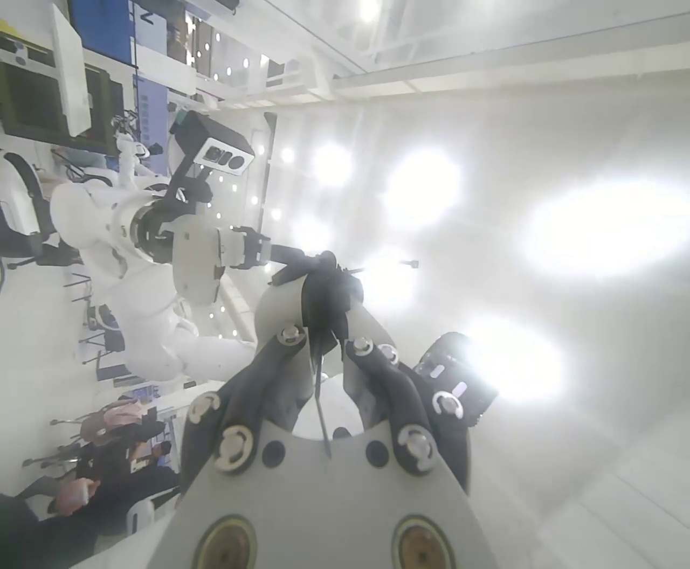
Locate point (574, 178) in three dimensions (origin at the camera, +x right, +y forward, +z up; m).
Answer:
(3.037, 3.001, 1.305)

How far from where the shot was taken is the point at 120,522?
2.784 ft

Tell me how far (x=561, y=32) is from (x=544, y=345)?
391.1 centimetres

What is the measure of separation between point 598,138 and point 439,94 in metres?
2.28

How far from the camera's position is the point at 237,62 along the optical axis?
19.573ft

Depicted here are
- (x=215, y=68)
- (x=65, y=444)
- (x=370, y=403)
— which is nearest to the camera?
(x=370, y=403)

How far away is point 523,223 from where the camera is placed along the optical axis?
332.2 centimetres

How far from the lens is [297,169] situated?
576.9cm

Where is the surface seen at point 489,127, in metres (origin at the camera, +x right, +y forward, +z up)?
(2.312, 3.517, 2.270)

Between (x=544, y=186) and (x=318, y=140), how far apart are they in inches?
169.50

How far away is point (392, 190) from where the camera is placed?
175.67 inches

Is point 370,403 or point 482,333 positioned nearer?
point 370,403

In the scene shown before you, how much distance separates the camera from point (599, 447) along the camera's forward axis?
3.03 m

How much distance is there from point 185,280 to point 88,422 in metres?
4.17

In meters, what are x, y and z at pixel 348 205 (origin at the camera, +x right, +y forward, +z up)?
(0.350, 4.995, 1.605)

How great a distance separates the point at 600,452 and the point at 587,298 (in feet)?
6.38

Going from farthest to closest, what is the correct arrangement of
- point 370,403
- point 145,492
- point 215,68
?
1. point 215,68
2. point 145,492
3. point 370,403

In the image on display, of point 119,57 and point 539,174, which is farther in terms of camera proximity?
point 119,57

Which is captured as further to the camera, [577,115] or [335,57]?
[335,57]

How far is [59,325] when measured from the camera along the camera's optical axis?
115.68 inches

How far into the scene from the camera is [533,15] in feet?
10.14

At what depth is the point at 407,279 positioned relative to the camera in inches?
171.77

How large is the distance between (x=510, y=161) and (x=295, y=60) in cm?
474.9
